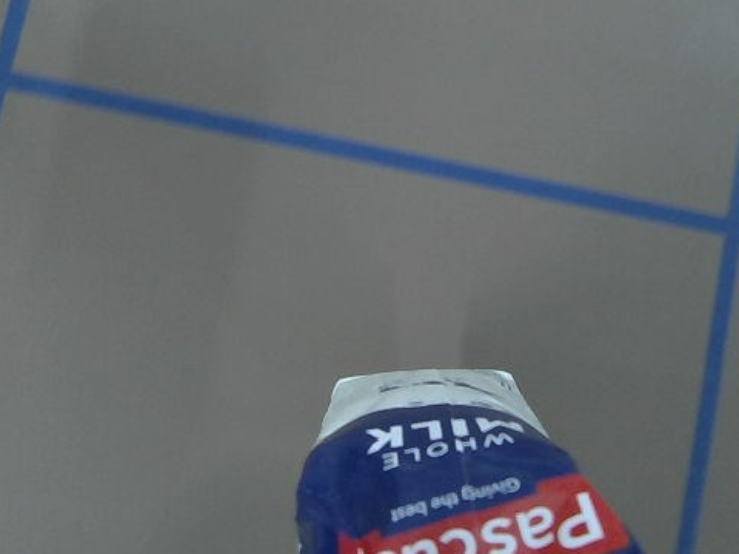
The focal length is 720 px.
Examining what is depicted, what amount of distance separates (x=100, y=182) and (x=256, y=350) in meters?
0.123

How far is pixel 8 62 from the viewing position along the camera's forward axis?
400 mm

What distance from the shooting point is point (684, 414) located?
0.387m

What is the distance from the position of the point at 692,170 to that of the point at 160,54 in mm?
304

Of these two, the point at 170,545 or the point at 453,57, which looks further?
the point at 453,57

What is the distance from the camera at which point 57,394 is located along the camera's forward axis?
0.384 m

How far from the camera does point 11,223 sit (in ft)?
1.285

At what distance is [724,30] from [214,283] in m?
0.326

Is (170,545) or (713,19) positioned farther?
(713,19)

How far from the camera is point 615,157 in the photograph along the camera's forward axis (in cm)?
40.0

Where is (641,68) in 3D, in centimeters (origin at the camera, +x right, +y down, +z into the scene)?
(15.6, -12.0, 40.6)

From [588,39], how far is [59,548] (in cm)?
40.0

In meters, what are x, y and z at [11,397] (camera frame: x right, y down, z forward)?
(-0.187, 0.063, 0.383)

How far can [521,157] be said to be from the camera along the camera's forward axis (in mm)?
400

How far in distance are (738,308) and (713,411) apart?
6.0cm

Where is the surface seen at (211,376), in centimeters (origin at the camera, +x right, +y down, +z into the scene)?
(-8.4, 5.3, 38.6)

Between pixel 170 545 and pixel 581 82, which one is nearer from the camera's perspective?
pixel 170 545

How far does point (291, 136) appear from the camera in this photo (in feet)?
1.308

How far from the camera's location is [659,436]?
0.385 meters

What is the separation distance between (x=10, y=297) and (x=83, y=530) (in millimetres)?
128

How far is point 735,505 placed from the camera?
38.2cm
